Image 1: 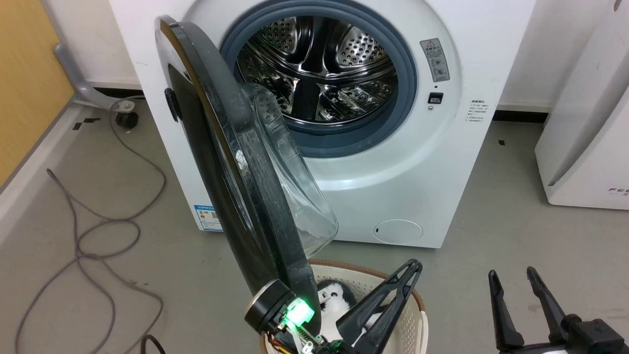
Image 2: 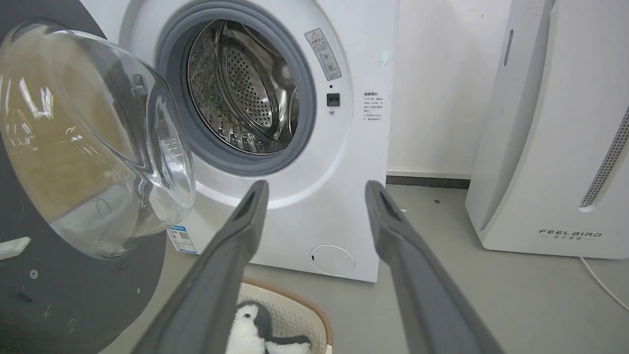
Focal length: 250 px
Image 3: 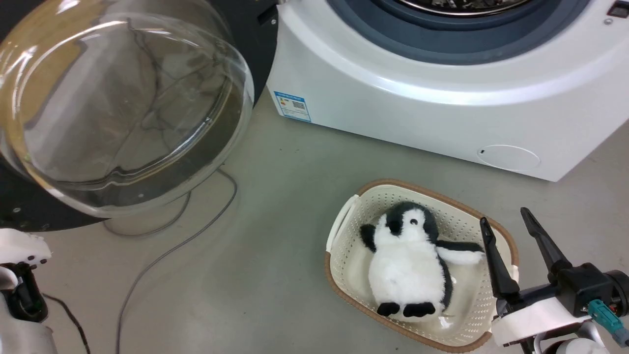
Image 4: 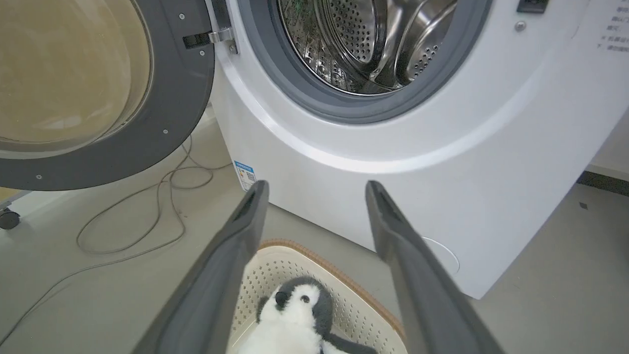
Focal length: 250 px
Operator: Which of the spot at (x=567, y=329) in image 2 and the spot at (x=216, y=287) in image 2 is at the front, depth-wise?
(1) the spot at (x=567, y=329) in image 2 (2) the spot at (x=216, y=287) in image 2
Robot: (2)
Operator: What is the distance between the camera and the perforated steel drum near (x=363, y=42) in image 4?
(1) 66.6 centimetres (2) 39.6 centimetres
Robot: (1)
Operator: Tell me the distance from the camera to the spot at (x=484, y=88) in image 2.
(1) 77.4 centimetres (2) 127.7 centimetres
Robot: (1)
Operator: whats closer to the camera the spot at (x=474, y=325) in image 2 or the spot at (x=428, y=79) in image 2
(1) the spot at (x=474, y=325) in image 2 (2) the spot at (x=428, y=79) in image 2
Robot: (1)
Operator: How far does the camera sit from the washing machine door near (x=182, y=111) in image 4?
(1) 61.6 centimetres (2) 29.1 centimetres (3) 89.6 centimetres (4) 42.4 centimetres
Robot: (4)
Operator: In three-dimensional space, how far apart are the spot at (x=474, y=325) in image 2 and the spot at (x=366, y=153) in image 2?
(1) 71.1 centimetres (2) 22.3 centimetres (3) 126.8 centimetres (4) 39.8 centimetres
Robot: (4)
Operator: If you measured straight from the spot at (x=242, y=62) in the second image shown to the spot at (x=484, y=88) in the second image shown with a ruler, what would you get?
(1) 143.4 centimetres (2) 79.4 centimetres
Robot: (2)
